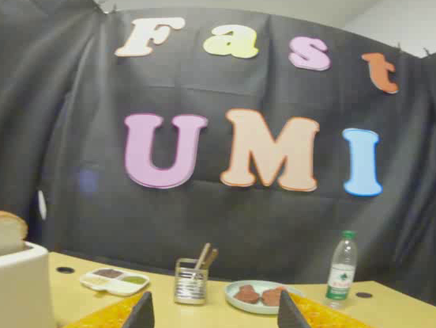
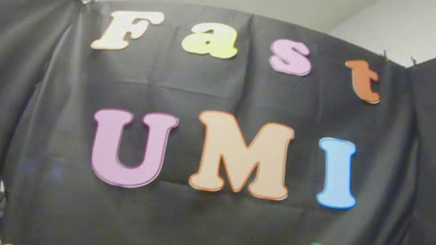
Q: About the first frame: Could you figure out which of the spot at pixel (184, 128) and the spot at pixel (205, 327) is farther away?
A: The spot at pixel (184, 128), it's more distant.
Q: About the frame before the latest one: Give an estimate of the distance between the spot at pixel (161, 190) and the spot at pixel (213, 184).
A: Best guess: 0.190 metres.
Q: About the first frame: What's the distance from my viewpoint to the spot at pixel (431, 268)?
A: It's roughly 0.841 metres from the lens.
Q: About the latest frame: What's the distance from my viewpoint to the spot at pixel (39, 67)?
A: Estimated at 0.926 metres.
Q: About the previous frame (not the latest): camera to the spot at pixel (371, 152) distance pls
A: Approximately 1.019 metres.
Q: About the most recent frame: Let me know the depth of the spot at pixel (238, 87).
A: Its depth is about 1.110 metres.
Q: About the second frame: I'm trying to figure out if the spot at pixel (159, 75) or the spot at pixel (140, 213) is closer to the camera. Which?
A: the spot at pixel (140, 213)
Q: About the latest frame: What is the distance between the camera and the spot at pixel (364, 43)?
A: It's about 2.170 metres away.
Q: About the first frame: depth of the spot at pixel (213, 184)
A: That's 0.932 metres.
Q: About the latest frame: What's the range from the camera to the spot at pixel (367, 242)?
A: Roughly 0.908 metres.
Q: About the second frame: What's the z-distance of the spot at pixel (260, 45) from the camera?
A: Somewhere near 1.252 metres.
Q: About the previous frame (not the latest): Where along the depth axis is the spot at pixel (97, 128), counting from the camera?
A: I'd say 0.941 metres.
